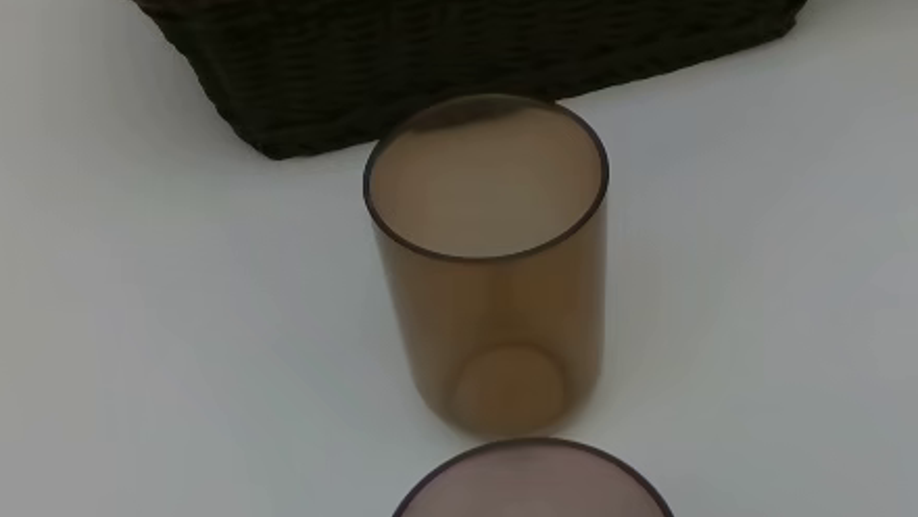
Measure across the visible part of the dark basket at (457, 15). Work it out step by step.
Real size ≈ 25.3 cm
Edges: (163, 34), (785, 34)
Size in pixels = 785 - 163 = 622 px
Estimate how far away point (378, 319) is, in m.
0.455
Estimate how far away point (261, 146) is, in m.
0.496
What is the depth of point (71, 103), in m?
0.529
